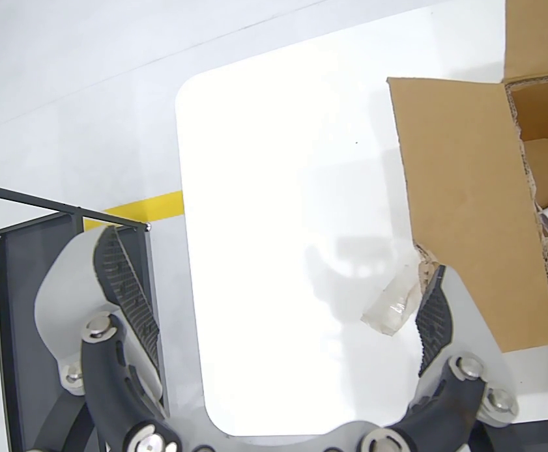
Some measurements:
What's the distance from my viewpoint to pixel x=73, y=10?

1532 mm

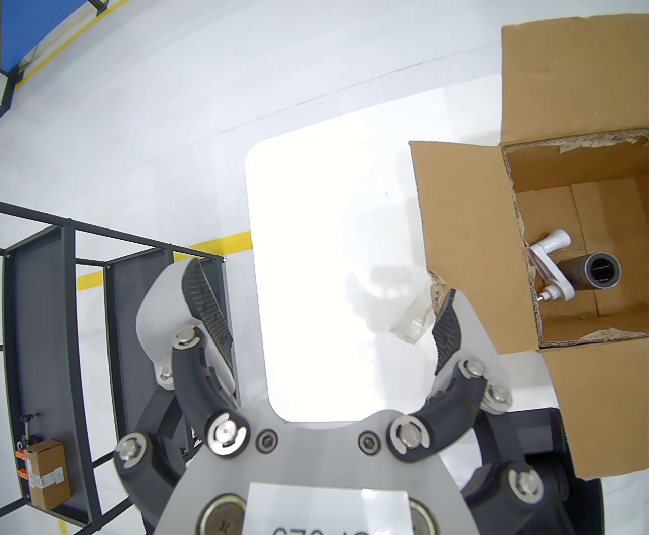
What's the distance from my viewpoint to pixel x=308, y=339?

466 mm

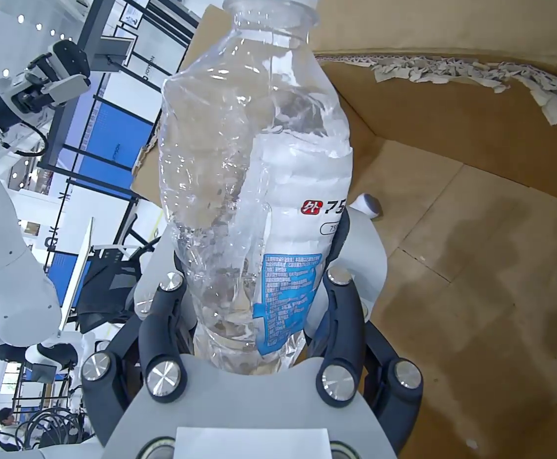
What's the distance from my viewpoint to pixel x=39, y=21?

3375 mm

